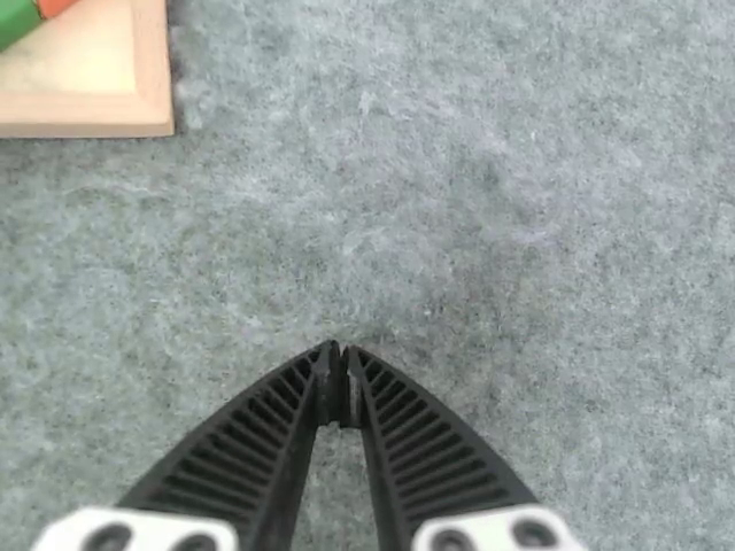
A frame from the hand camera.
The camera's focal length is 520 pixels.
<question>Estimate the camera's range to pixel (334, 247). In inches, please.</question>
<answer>6.3in</answer>
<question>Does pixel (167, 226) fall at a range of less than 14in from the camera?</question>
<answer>yes</answer>
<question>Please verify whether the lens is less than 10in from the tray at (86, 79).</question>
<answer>yes</answer>
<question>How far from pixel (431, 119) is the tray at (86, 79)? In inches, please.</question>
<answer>4.2in</answer>
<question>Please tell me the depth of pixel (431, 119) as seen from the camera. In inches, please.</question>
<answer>7.2in</answer>
